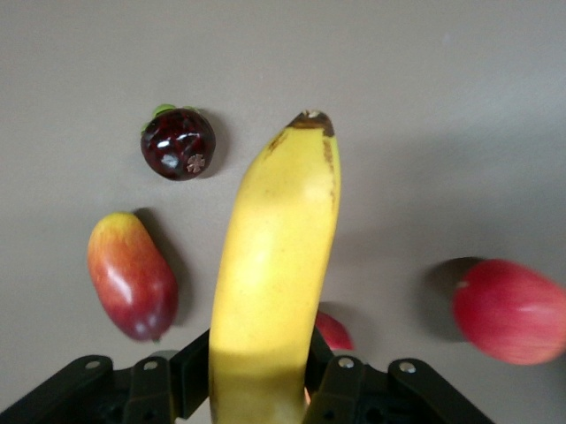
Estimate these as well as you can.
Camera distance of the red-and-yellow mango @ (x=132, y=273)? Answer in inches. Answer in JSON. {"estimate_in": 11.5}
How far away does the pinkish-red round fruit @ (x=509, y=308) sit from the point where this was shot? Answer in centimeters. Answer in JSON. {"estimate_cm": 24.0}
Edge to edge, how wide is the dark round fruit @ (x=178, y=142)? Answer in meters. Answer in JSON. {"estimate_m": 0.059}
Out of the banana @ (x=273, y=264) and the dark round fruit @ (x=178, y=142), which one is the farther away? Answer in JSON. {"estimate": "dark round fruit"}
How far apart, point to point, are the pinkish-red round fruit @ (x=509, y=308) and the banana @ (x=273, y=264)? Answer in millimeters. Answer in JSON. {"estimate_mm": 216}
